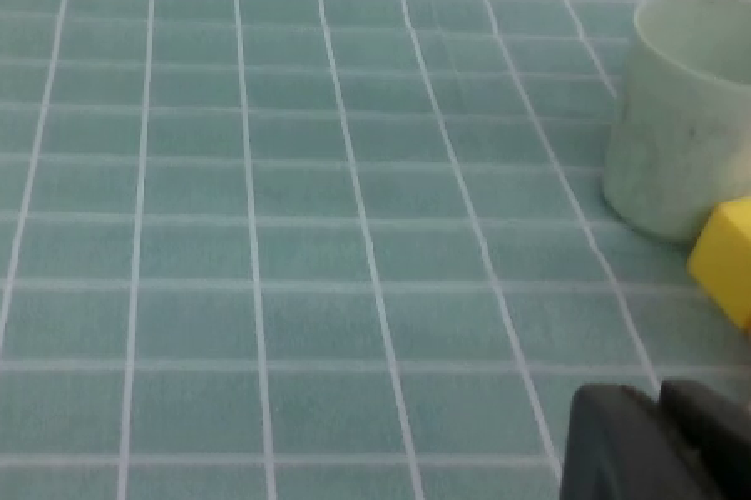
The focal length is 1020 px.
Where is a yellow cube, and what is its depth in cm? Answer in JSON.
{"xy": [745, 251], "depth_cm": 41.4}
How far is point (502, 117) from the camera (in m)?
0.551
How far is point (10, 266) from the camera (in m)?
0.432
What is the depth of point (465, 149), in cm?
52.3
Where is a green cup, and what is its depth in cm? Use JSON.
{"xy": [703, 129], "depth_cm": 42.5}
